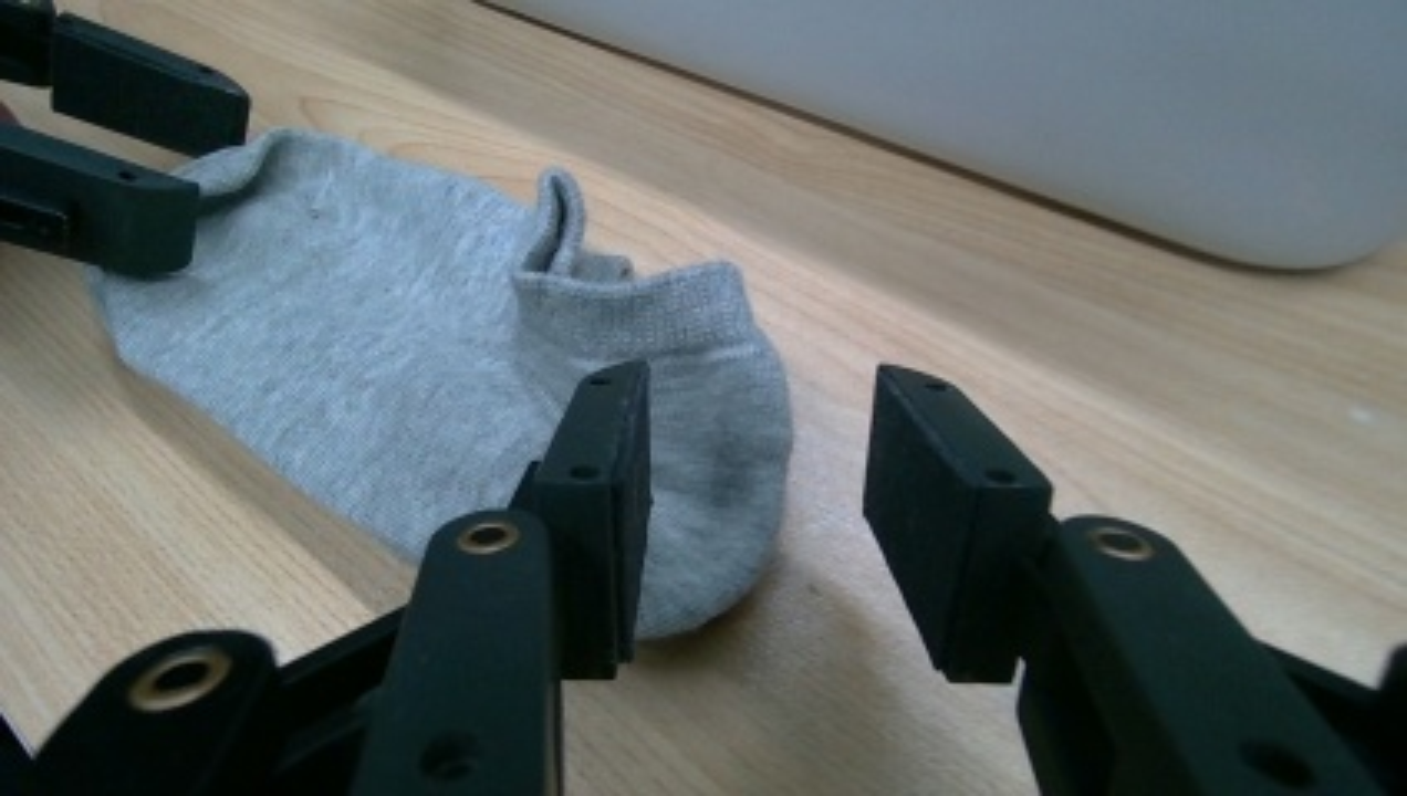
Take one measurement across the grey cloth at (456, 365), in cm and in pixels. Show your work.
Real size ≈ 6.8 cm
Endpoints: (365, 529), (564, 173)
Size in the image = √((564 − 365)² + (529 − 173)²) = 408 px
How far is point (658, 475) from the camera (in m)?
0.109
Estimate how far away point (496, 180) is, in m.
0.191
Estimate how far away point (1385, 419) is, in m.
0.132
